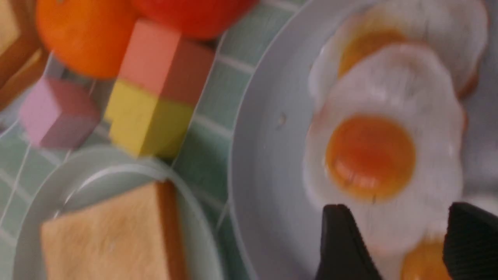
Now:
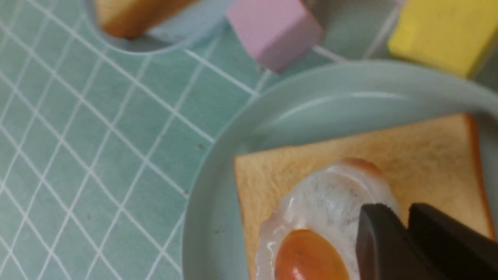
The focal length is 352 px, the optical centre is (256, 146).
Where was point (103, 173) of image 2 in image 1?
out of view
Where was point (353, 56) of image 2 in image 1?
hidden
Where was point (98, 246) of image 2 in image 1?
out of view
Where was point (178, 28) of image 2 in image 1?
[7, 117]
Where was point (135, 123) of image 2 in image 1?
out of view
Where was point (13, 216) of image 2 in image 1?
out of view
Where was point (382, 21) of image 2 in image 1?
hidden
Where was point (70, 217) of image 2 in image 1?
out of view
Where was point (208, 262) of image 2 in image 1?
out of view
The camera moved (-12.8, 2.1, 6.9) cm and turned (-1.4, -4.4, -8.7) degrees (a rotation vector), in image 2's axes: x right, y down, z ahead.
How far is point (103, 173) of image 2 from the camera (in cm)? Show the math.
Same point in image 1: out of view, so can't triangulate
Estimated depth: about 28.3 cm
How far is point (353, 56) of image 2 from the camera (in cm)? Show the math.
Same point in image 1: hidden, so can't triangulate
Estimated depth: about 19.1 cm
